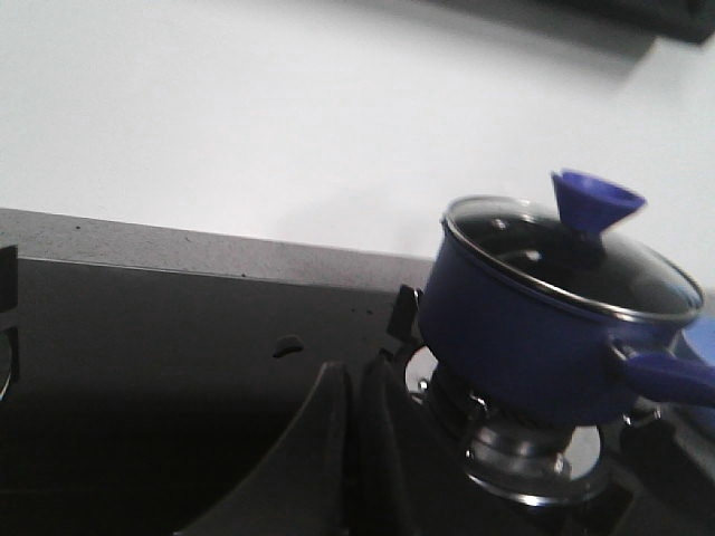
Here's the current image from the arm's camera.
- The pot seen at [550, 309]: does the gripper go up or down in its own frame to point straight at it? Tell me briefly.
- Move down.
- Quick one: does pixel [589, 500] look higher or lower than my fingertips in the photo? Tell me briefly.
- In the photo, pixel [589, 500] appears lower than the fingertips.
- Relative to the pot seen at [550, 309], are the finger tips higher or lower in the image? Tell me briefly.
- The finger tips are lower in the image.
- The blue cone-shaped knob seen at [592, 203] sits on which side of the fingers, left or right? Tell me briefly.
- Confirmed: right.
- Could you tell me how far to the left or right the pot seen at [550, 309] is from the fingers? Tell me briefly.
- About 0.107 m to the right.
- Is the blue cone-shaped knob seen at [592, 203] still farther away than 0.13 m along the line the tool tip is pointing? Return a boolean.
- True
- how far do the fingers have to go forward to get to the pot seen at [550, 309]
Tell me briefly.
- Estimated 0.170 m.
